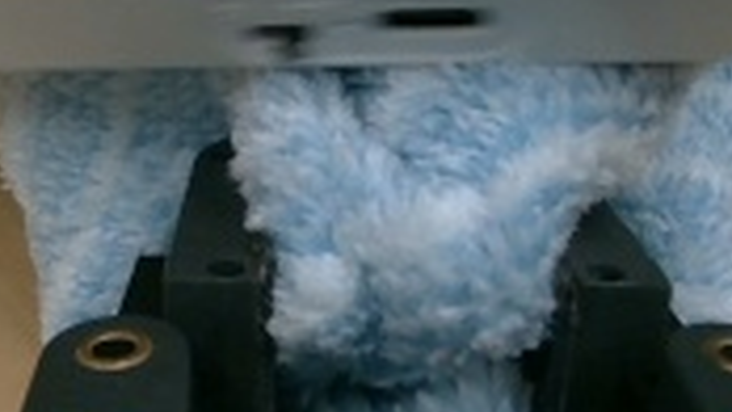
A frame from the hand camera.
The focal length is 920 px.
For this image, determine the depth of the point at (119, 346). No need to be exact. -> 3 in
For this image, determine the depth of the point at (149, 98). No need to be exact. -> 4 in
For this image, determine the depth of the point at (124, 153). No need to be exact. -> 4 in
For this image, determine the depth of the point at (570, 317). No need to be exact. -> 3 in
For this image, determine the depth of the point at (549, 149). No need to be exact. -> 3 in
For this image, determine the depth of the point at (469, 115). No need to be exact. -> 3 in
